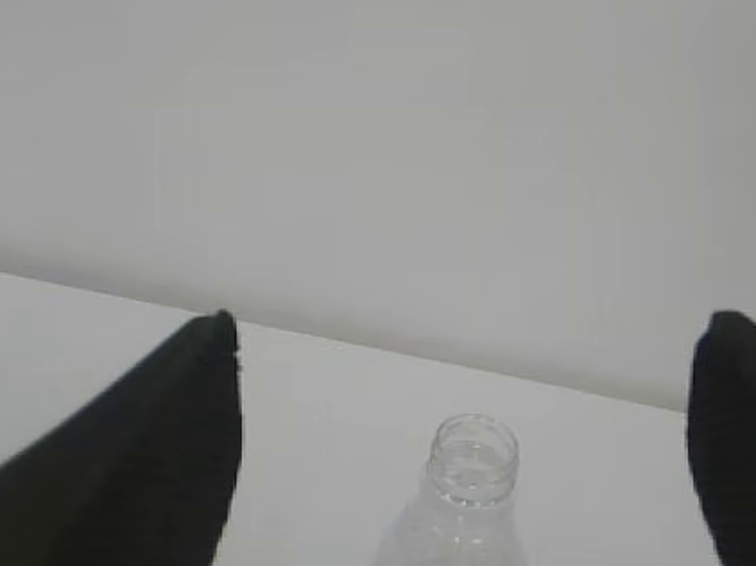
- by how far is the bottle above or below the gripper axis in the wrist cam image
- 164 mm down.
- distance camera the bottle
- 287 mm.
